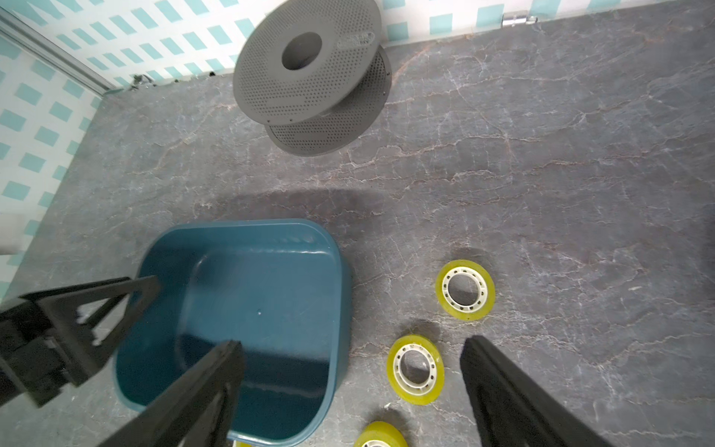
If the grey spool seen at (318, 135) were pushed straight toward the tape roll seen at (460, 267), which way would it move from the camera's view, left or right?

Right.

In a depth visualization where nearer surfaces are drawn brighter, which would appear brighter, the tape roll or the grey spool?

The tape roll.

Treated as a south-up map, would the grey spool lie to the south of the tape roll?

Yes.

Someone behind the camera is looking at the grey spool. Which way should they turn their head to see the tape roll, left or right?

Right.

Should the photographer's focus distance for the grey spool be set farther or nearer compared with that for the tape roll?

Farther.

